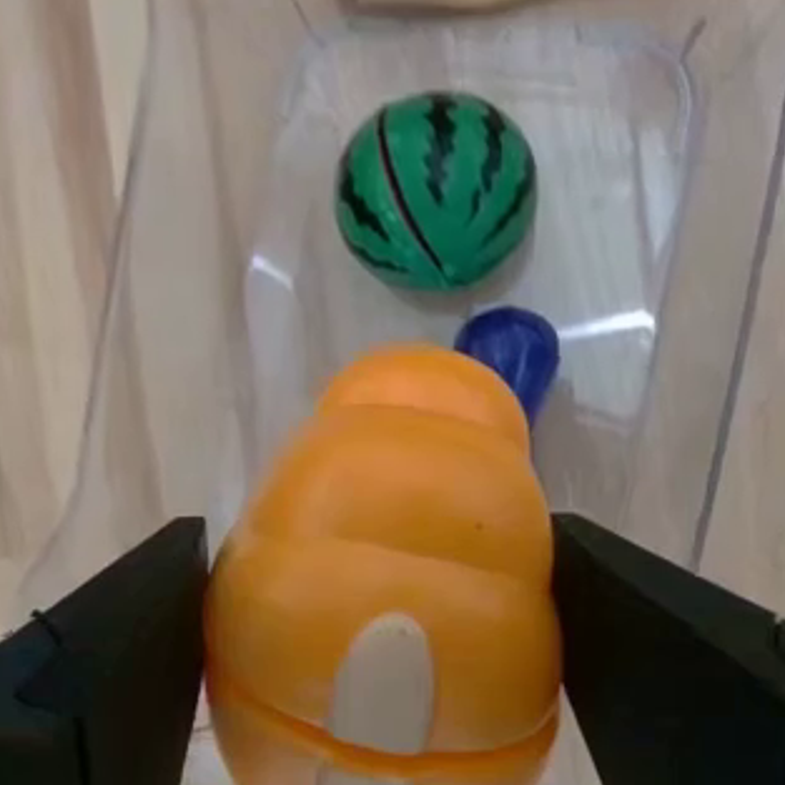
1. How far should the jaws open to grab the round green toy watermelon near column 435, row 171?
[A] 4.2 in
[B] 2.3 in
B
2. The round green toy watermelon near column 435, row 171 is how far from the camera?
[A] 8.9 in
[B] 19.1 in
A
